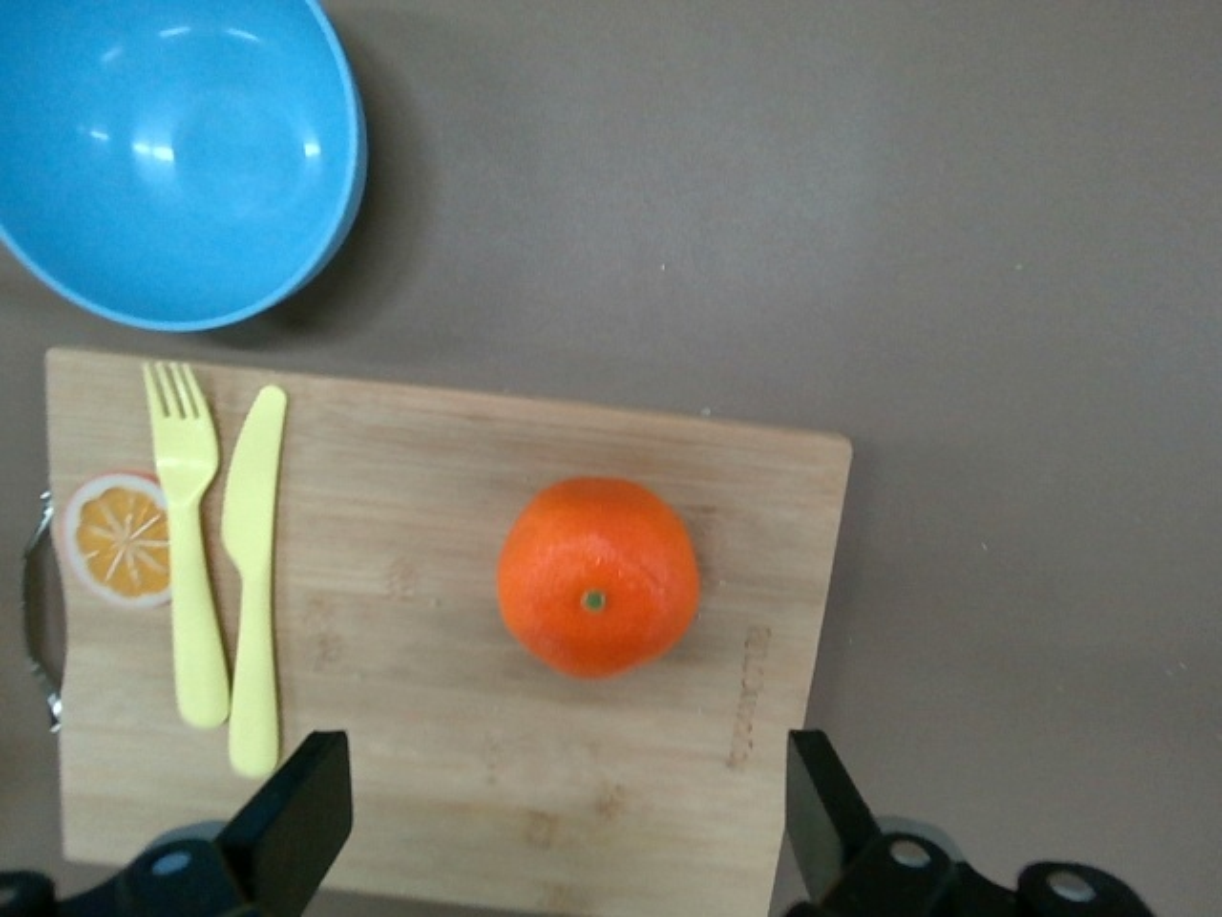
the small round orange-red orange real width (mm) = 73
